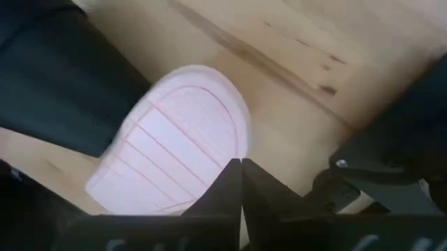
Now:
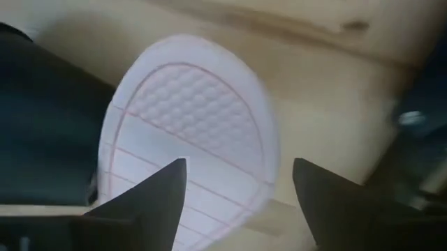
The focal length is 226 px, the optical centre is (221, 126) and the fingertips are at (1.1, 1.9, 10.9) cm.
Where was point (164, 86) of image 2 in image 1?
[185, 96]
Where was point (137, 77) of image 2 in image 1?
[168, 87]
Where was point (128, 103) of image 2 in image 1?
[157, 101]
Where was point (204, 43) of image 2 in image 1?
[218, 77]
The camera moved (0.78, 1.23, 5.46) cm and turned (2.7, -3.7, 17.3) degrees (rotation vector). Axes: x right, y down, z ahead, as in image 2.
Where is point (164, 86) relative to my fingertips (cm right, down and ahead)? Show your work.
Match in image 1: (185, 96)
Lens distortion: small
With the camera's turn undone = (185, 96) rotated by (-2.7, 3.7, -17.3) degrees = (194, 117)
Parallax in y = 117 − 86 = 31 px
Pixels from centre = 117 − 126 = -9 px
Depth = (focal length × move down − pixels from centre × move ahead) / parallax = (226 × 1.23 − (-9) × 5.46) / 31 = (277.98 − (-49.14)) / 31 = 327.12 / 31 = 10.6 cm
Right of the camera = (x − centre x) × depth / focal length = (164 − 221) × 10.6 / 226 = -2.7 cm
Down from the camera = (y − centre y) × depth / focal length = (86 − 126) × 10.6 / 226 = -1.9 cm
Offset = (right, down, depth) − fingertips = (-2.7, -1.9, 10.6) − (1.1, 1.9, 10.9) = (-3.8, -3.8, -0.3) cm
Between the fingers? no
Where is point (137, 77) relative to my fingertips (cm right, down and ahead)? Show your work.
Match in image 1: (168, 87)
Lens distortion: small
With the camera's turn undone = (168, 87) rotated by (-2.7, 3.7, -17.3) degrees = (176, 113)
Parallax in x = 176 − 137 = 39 px
Pixels from centre = 176 − 221 = -45 px
Depth = (focal length × move right − pixels from centre × move ahead) / parallax = (226 × 0.78 − (-45) × 5.46) / 39 = (176.28 − (-245.7)) / 39 = 421.98 / 39 = 10.8 cm
Right of the camera = (x − centre x) × depth / focal length = (137 − 221) × 10.8 / 226 = -4.0 cm
Down from the camera = (y − centre y) × depth / focal length = (77 − 126) × 10.8 / 226 = -2.3 cm
Offset = (right, down, depth) − fingertips = (-4.0, -2.3, 10.8) − (1.1, 1.9, 10.9) = (-5.1, -4.2, -0.1) cm
Between the fingers? no
